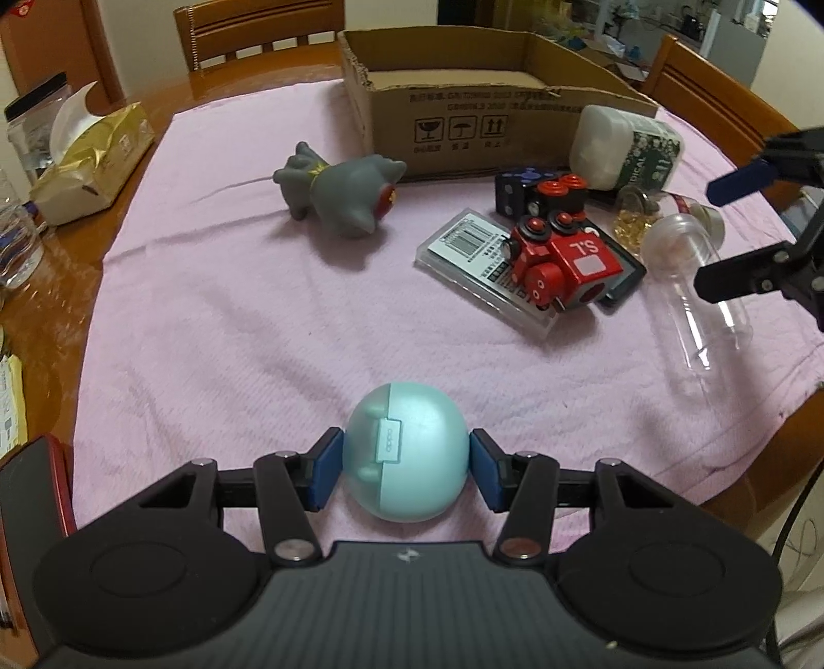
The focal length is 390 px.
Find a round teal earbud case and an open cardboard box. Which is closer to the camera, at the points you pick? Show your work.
Round teal earbud case: at (407, 451), depth ~ 13.3 cm
Open cardboard box: at (484, 103), depth ~ 21.6 cm
Compare the depths: 13.3 < 21.6
Closer: round teal earbud case
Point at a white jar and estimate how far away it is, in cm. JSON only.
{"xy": [623, 147], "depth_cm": 21.2}
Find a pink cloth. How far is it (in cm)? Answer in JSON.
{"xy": [232, 309], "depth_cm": 20.0}
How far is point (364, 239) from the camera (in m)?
0.229
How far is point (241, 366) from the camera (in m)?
0.182
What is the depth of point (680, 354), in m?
0.193
